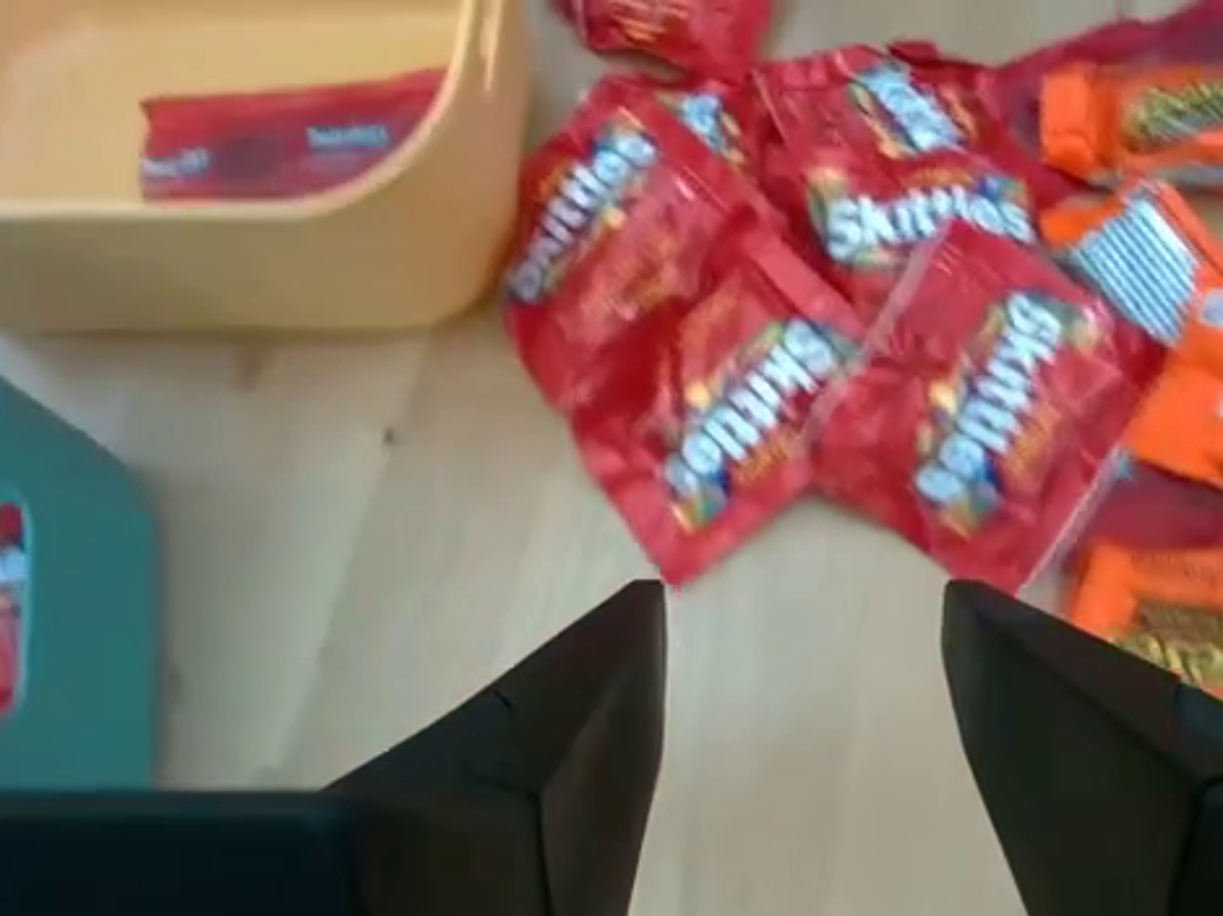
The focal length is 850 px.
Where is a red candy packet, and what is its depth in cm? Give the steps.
Position in the image: (979, 413)
Edges: (902, 534), (1066, 276)
Span in pixels = √((1066 − 902)² + (534 − 276)²) = 306 px
Physical span ≈ 8.0 cm
Depth = focal length × physical span ÷ span in pixels = 850 × 8.0 ÷ 306 = 22.2 cm
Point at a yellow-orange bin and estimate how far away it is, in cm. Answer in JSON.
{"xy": [35, 246], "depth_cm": 18.9}
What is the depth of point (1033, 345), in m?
0.212
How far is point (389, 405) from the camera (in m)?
0.245
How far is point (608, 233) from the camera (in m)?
0.237
